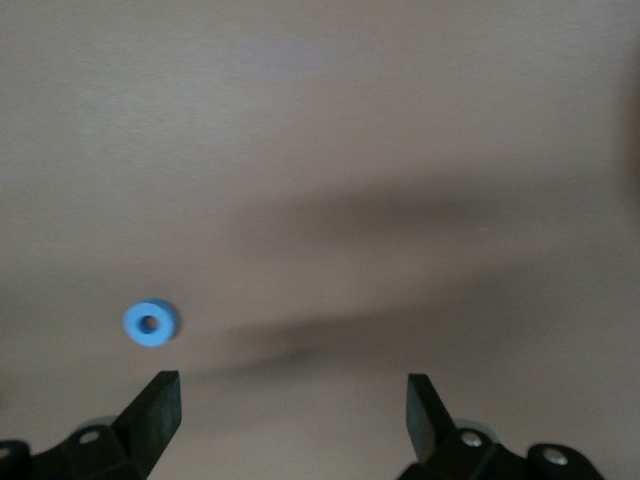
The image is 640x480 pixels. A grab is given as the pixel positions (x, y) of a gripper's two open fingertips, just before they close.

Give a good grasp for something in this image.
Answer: [[120, 288], [186, 347]]

